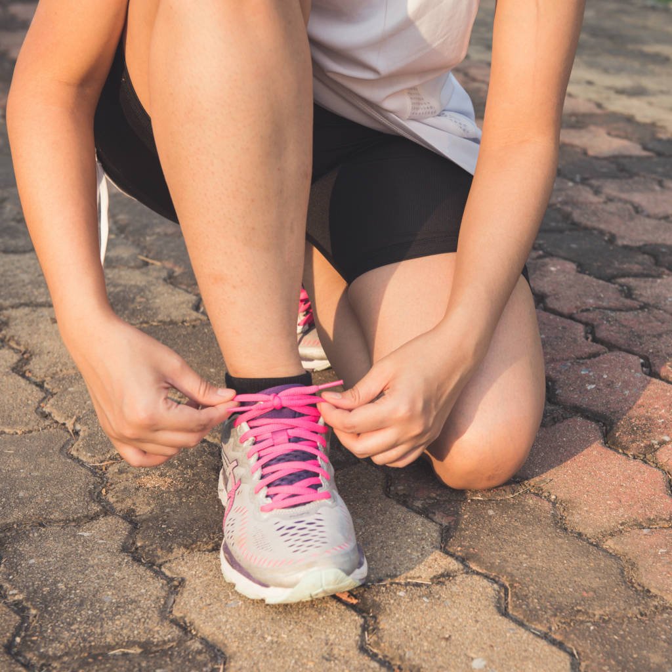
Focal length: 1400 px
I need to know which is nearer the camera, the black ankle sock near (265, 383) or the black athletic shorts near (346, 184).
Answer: the black ankle sock
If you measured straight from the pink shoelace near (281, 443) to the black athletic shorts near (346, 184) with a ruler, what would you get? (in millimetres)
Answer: roughly 303 mm
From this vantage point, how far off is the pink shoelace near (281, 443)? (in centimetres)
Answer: roughly 105.8 cm
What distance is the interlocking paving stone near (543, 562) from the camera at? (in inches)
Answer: roughly 42.4 in
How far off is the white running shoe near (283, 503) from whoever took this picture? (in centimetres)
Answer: roughly 103.3 cm
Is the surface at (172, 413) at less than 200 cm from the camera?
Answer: yes
